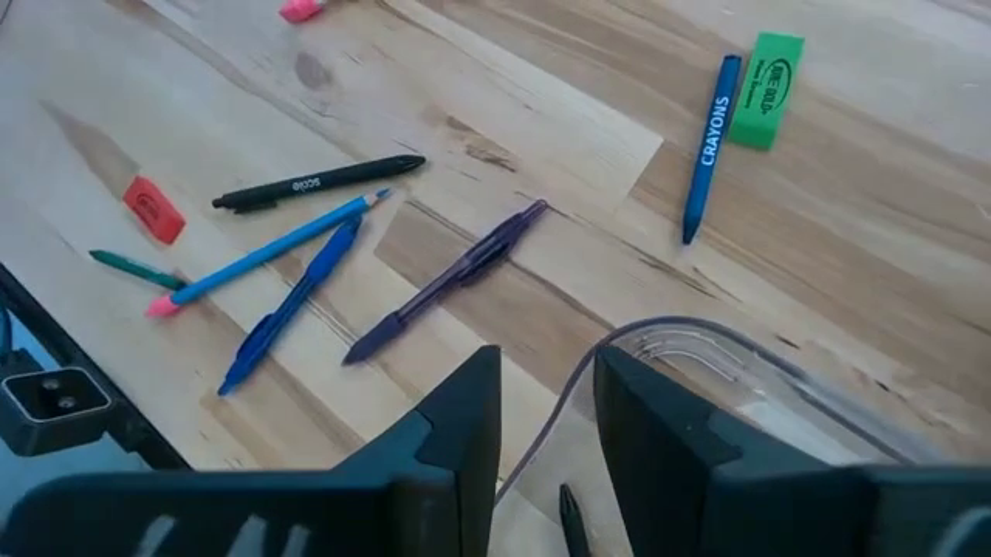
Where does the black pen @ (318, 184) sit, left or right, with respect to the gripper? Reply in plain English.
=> For alignment with the black pen @ (318, 184), the direction of travel is left.
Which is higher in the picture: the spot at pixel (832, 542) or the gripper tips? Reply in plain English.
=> The gripper tips are higher in the picture.
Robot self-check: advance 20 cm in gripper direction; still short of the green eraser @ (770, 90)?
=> Nope.
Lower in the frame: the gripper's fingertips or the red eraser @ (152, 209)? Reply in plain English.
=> The gripper's fingertips are lower in the frame.
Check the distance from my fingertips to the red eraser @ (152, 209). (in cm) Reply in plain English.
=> Right now, the red eraser @ (152, 209) is 34.6 cm from the gripper tips.
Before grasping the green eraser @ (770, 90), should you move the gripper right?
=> Yep.
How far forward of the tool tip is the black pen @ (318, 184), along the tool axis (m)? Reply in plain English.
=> Measured along the approach axis, the fingertips are short of the black pen @ (318, 184) by 0.197 m.
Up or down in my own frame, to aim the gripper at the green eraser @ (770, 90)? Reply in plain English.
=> For pointing at the green eraser @ (770, 90), the required vertical shift in gripper coordinates is up.
